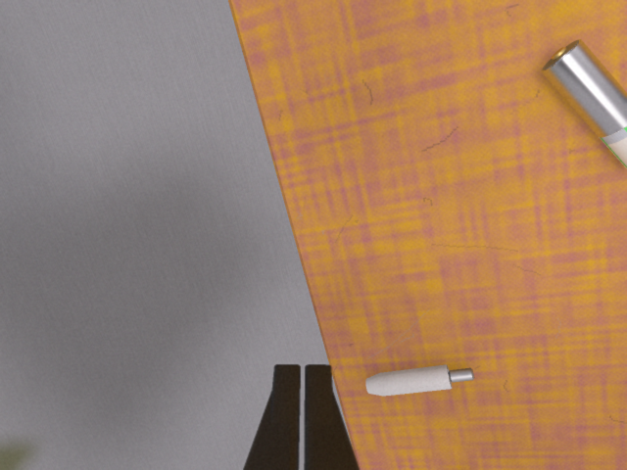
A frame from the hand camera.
is the plug seen at (416, 380) nearer to camera compared to the battery seen at (592, 94) -> no
Work out how far pixel (612, 122) is from the camera's viewpoint. -> Roughly 14.3 cm from the viewpoint.
Pixel (107, 222) vs pixel (457, 293): how much deeper into the scene is the first? -> Close to 99.6 cm.
Depth check: which is nearer the camera, pixel (54, 336) or pixel (524, 245)? -> Pixel (524, 245), it seems.
How far back from the lens is pixel (552, 241)? -> About 17.4 cm from the camera.
From the camera, how far is pixel (338, 121)? -> Somewhere near 17.7 cm.
